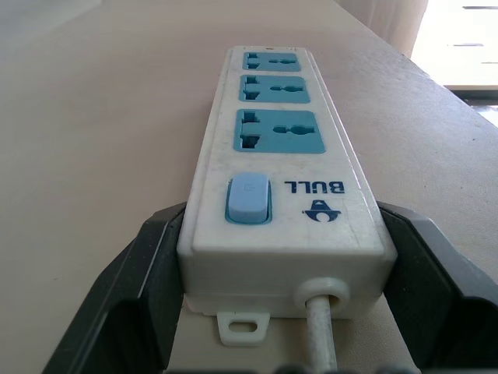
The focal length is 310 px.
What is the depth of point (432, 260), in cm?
6.6
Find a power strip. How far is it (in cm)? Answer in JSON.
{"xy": [284, 229], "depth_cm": 8.2}
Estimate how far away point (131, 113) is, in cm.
20.5
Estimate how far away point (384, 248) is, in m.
0.077
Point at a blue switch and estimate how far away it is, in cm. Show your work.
Pixel: (247, 195)
Edge pixels: (228, 197), (268, 198)
Span in the image = sqrt((268 - 228)^2 + (198 - 197)^2) = 40 px
True span ≈ 1.1 cm
Depth = focal length * true span / span in the image = 310 * 1.1 / 40 = 8.5 cm
